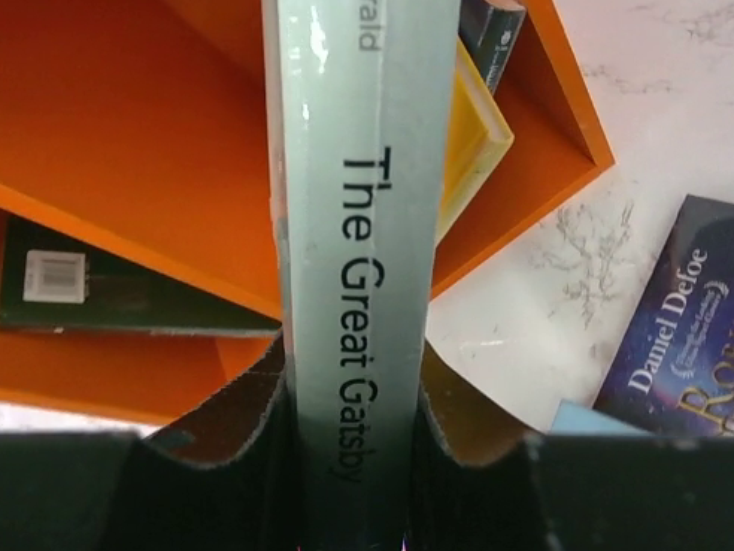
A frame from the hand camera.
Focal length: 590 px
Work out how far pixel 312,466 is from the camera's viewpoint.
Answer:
10 cm.
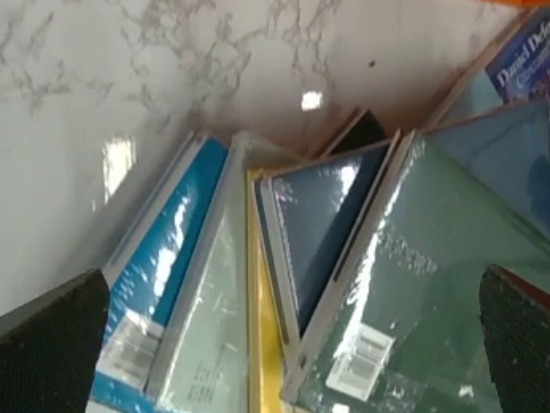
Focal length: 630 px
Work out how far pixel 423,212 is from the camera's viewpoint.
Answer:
33 cm.
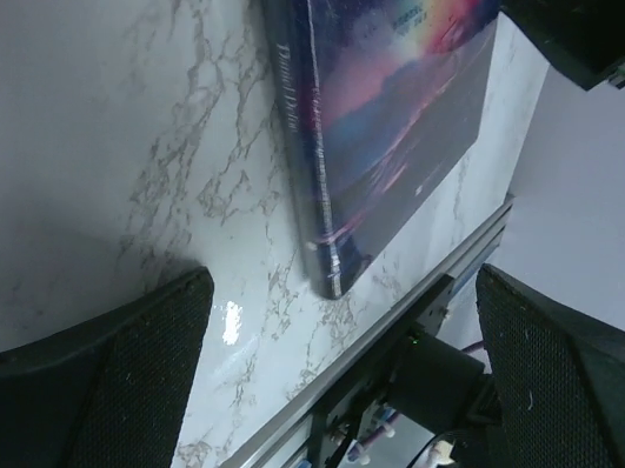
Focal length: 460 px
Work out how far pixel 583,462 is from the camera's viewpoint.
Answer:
8 cm.
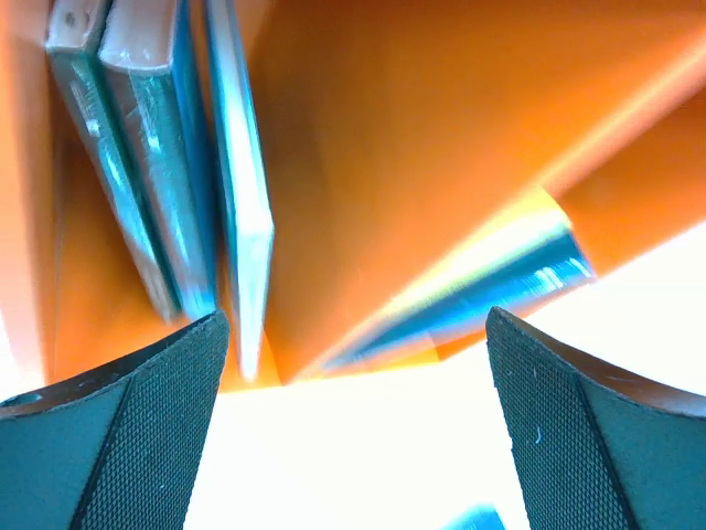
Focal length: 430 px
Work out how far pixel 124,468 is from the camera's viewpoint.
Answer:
9 cm.
